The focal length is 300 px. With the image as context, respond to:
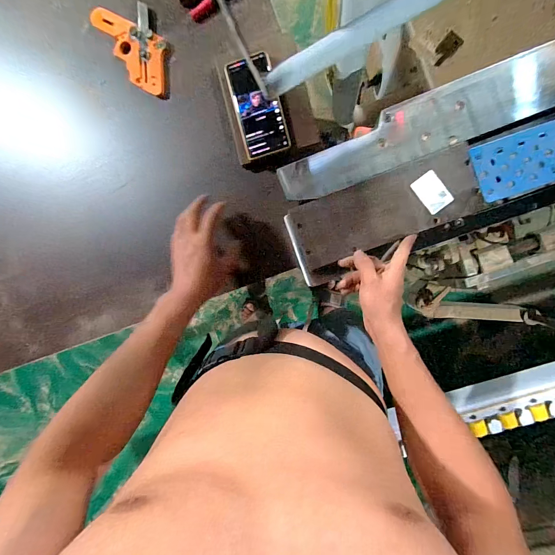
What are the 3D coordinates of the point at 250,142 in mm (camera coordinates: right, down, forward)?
(-45, -231, 527)

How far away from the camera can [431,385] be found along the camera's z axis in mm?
391

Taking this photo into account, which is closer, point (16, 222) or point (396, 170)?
point (396, 170)

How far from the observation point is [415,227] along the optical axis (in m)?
0.49

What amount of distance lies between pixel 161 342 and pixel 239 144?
0.35 meters

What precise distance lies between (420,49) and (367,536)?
102.1 centimetres

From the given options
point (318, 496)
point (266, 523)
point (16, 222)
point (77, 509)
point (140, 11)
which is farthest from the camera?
point (16, 222)

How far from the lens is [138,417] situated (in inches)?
15.43

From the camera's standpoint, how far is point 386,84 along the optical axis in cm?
107.9

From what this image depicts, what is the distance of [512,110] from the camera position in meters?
0.48

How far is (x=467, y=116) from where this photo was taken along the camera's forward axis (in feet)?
1.60

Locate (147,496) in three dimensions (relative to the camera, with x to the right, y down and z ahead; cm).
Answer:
(-9.6, 16.2, 22.7)

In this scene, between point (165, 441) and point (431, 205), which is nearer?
point (165, 441)

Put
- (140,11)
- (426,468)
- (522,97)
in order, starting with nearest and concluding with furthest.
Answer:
1. (426,468)
2. (522,97)
3. (140,11)

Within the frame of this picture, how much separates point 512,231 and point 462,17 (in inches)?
21.24

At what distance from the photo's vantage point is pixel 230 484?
0.788 ft

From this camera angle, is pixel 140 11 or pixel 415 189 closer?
pixel 415 189

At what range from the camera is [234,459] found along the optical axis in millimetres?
268

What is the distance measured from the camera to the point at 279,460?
0.878 ft

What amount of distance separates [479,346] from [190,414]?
1.31 metres

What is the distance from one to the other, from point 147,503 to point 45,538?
5.14 inches

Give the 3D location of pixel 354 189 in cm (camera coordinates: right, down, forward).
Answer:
(13.0, -14.7, 50.7)

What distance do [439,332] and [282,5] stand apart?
4.179 feet
